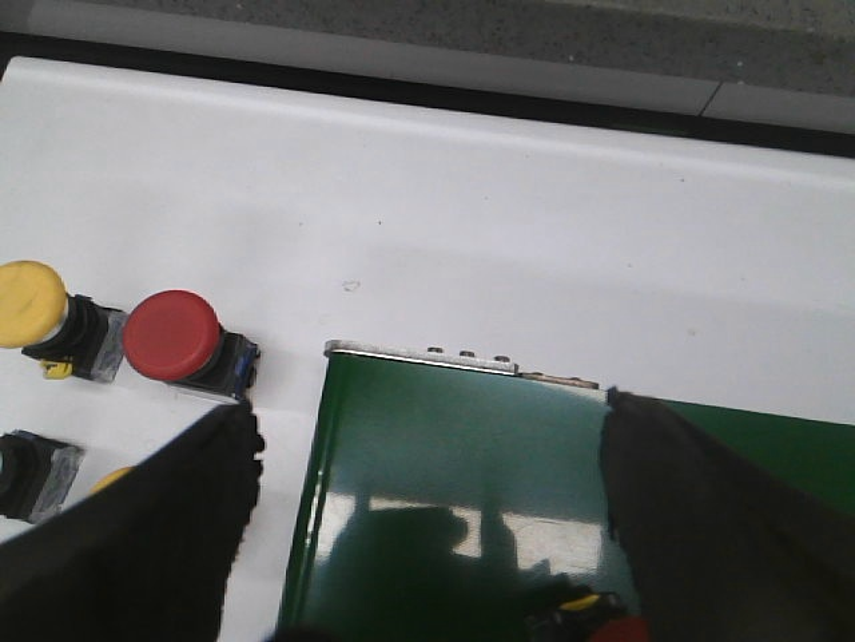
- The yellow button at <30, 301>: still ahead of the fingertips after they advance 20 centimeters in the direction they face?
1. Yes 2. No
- 2
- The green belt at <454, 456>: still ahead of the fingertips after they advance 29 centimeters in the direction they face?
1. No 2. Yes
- 1
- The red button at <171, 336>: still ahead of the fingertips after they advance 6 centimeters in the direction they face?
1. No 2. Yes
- 2
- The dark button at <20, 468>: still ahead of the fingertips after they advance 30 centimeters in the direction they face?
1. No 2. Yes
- 1
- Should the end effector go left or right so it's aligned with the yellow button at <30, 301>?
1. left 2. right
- 1
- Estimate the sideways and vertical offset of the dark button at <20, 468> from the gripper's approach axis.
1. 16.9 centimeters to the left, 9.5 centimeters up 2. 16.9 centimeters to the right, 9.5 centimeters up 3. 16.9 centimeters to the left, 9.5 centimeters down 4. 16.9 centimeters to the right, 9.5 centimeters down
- 3
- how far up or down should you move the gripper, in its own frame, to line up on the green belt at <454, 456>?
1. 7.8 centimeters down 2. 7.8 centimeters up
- 1
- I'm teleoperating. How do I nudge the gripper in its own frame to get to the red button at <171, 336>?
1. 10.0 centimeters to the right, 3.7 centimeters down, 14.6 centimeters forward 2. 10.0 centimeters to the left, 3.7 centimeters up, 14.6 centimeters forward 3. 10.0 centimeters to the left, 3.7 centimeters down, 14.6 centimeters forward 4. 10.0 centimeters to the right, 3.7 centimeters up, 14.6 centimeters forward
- 3
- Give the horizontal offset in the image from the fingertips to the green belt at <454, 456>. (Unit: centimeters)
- 1.2 centimeters to the right
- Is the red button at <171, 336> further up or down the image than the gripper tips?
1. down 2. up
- 2
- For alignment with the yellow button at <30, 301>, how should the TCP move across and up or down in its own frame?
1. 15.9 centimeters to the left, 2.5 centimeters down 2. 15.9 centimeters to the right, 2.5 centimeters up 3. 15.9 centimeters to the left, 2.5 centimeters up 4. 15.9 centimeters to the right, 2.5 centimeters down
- 1
